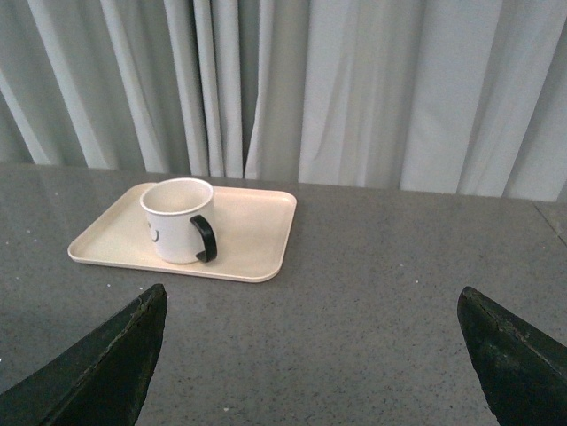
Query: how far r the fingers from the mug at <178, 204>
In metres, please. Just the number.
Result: 0.441
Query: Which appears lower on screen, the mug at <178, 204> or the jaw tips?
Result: the jaw tips
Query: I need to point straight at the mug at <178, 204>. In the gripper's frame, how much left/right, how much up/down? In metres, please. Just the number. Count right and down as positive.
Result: (-0.161, 0.170)
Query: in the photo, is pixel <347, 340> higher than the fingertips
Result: no
